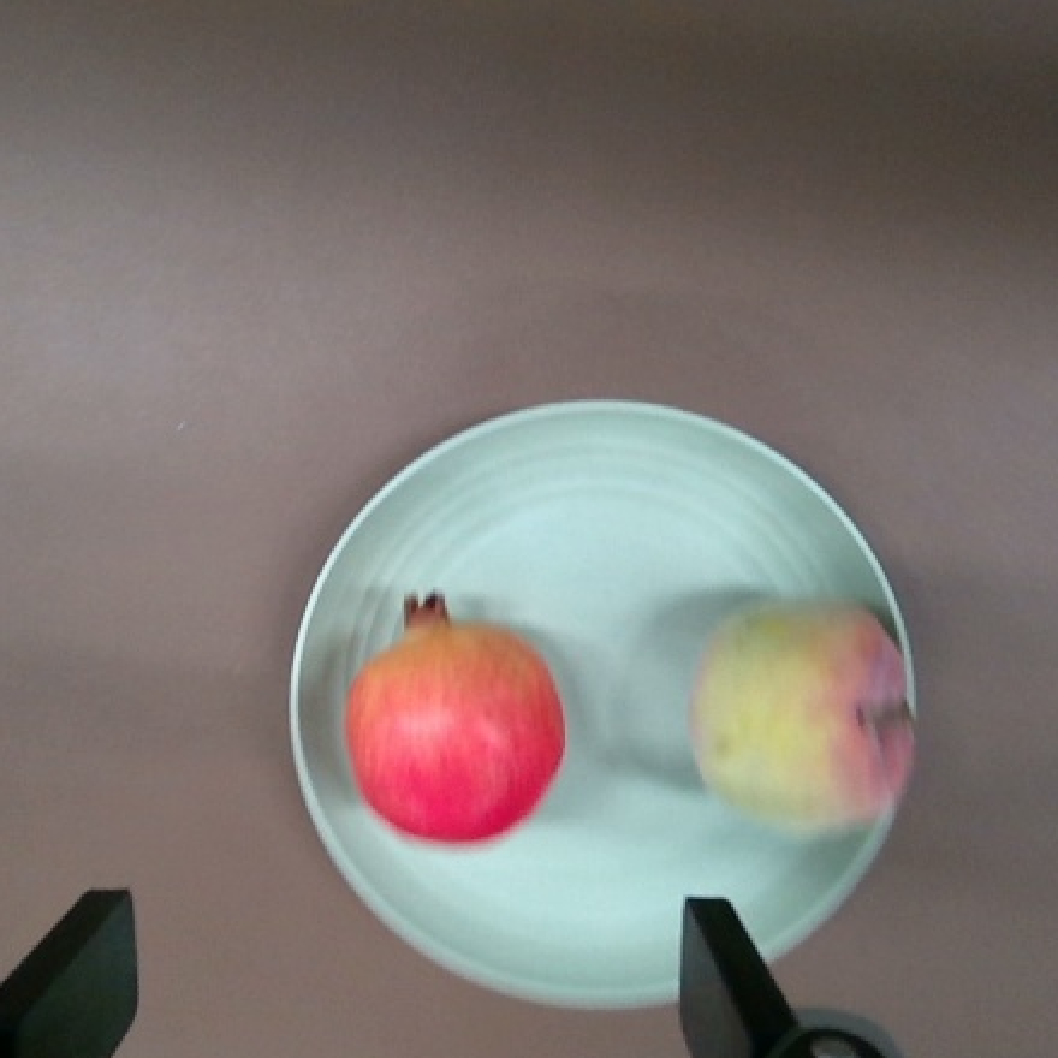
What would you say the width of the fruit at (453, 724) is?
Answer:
0.073 m.
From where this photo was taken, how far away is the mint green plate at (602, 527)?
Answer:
0.353 m.
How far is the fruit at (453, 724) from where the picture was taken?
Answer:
0.304 m.
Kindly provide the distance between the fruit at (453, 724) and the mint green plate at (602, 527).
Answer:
0.100 m.
